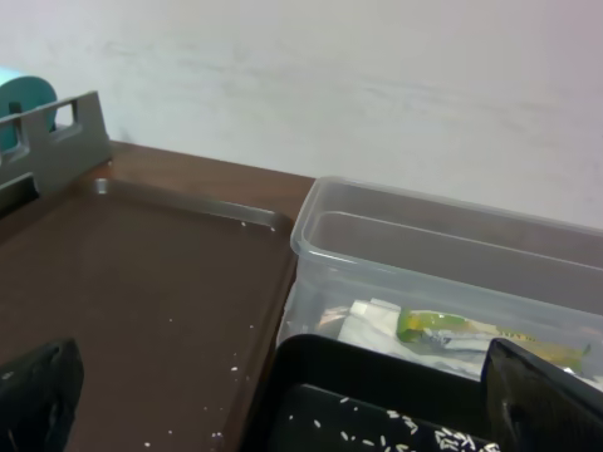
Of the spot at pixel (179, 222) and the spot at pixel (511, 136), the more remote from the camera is the spot at pixel (511, 136).
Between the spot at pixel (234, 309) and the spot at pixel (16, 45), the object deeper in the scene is the spot at pixel (16, 45).
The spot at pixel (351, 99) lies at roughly 0.565 m from the camera.
